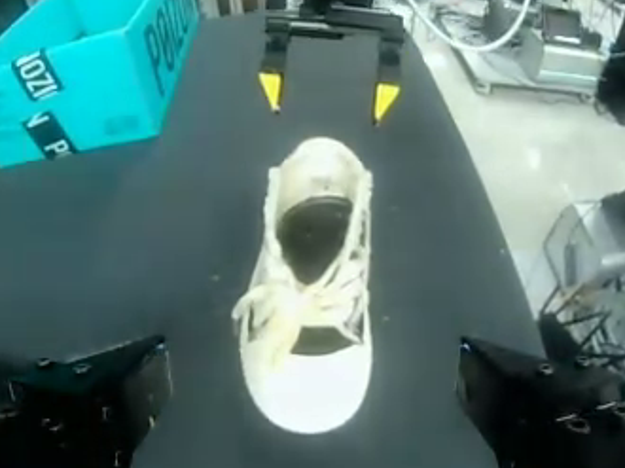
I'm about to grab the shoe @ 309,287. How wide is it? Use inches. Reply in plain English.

The real-world width of the shoe @ 309,287 is close to 3.2 inches.

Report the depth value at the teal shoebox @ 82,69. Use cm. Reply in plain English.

In this image, the depth of the teal shoebox @ 82,69 is roughly 39.0 centimeters.

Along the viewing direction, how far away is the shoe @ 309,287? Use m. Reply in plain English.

Looking through the camera, the shoe @ 309,287 is about 0.258 meters away.

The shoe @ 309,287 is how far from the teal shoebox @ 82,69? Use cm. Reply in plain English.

The distance of the teal shoebox @ 82,69 from the shoe @ 309,287 is about 36.3 centimeters.

